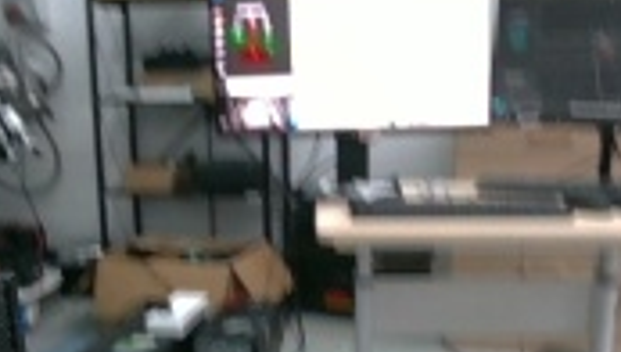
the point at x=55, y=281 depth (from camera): 299 cm
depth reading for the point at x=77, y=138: 335 cm
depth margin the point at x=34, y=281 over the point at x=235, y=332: 120 cm
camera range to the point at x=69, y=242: 339 cm
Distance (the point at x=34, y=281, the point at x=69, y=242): 47 cm
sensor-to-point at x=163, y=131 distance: 336 cm
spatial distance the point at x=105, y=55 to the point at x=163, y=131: 38 cm
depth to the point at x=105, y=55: 331 cm
